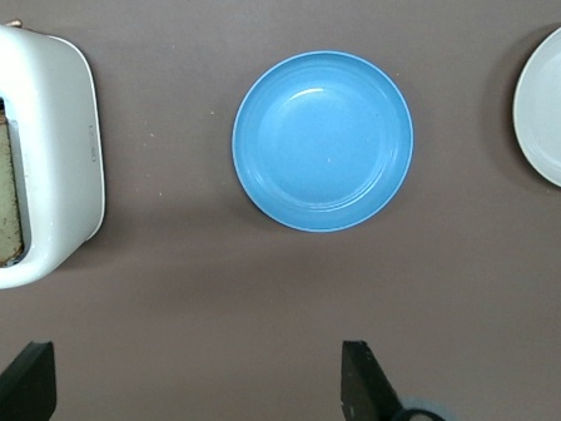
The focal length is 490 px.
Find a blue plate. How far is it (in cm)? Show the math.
Position in the image: (322, 134)
Edge pixels: (323, 51), (323, 231)
Size in the image = 231 - 51 = 180 px
Physical size: about 19.8 cm
Distance from the camera = focal length * physical size / size in the image = 490 * 19.8 / 180 = 53.9 cm
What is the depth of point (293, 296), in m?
0.581
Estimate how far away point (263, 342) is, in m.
0.590
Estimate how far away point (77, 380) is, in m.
0.595
